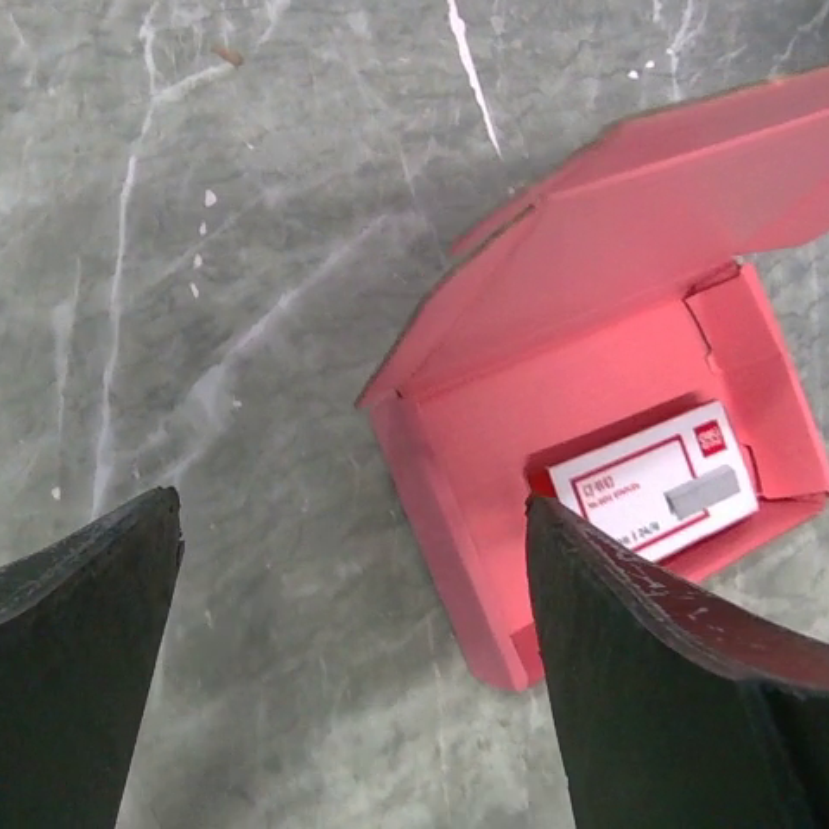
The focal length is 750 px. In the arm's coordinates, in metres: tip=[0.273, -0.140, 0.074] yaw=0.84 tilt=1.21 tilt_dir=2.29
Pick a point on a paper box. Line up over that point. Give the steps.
Paper box: at (741, 171)
Where the gripper would land: (291, 546)
Gap right in the image ≈ 0.068 m
Gap up in the image ≈ 0.065 m
Image right, in the arm's axes = (cos(yaw), sin(yaw)) = (cos(0.84), sin(0.84)) = (0.667, 0.745)
Image up, in the arm's axes = (-sin(yaw), cos(yaw)) = (-0.745, 0.667)
Move = gap right × image right + gap up × image up = 0.068 × (0.667, 0.745) + 0.065 × (-0.745, 0.667) = (-0.003, 0.094) m
New position = tip + move = (0.273, -0.140) + (-0.003, 0.094) = (0.270, -0.046) m
Length of the move = √((-0.003)² + 0.094²) = 0.094 m
Already lined up (within 0.02 m)? 0.094 ≥ 0.02, so no
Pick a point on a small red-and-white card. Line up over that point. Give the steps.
Small red-and-white card: at (660, 487)
Where the gripper would land: (291, 546)
Gap right in the image ≈ 0.106 m
Gap up in the image ≈ 0.020 m
Image right, in the arm's axes = (cos(yaw), sin(yaw)) = (cos(0.84), sin(0.84)) = (0.667, 0.745)
Image up, in the arm's axes = (-sin(yaw), cos(yaw)) = (-0.745, 0.667)
Move = gap right × image right + gap up × image up = 0.106 × (0.667, 0.745) + 0.020 × (-0.745, 0.667) = (0.056, 0.092) m
New position = tip + move = (0.273, -0.140) + (0.056, 0.092) = (0.329, -0.048) m
Length of the move = √(0.056² + 0.092²) = 0.108 m
Already lined up (within 0.02 m)? 0.108 ≥ 0.02, so no
